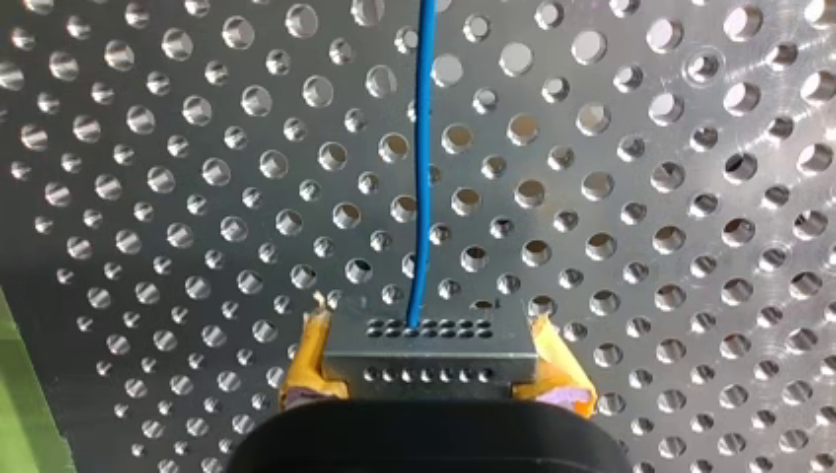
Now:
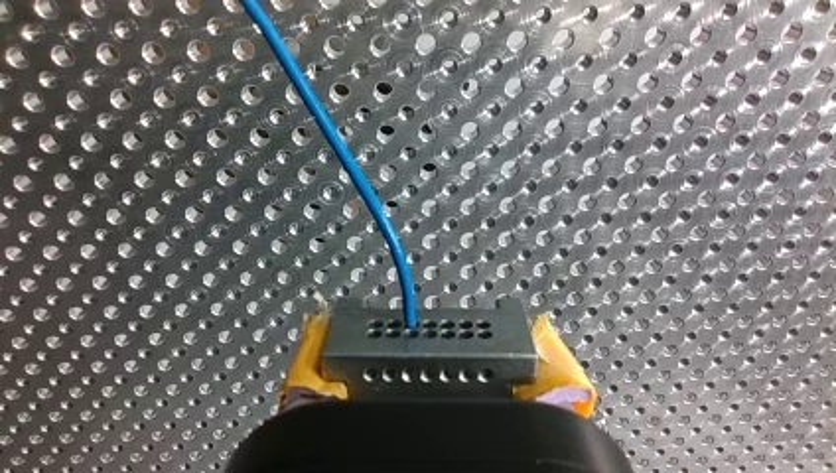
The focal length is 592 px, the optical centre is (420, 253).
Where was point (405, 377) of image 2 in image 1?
moved
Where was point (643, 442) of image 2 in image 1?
out of view
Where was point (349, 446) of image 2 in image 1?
on the gripper
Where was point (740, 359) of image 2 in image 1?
out of view
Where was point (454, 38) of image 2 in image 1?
out of view
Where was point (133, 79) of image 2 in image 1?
out of view
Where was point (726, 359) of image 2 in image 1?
out of view
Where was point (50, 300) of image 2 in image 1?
out of view
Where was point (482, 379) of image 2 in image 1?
moved
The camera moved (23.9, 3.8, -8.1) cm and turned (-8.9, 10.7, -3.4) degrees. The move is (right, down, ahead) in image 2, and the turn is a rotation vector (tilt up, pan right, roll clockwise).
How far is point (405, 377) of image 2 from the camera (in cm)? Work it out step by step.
Match in image 1: it moved, so can't triangulate
Depth by eye ≈ 11.3 cm
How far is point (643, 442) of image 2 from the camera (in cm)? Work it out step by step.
Match in image 1: out of view, so can't triangulate
Depth by eye ≈ 39.7 cm
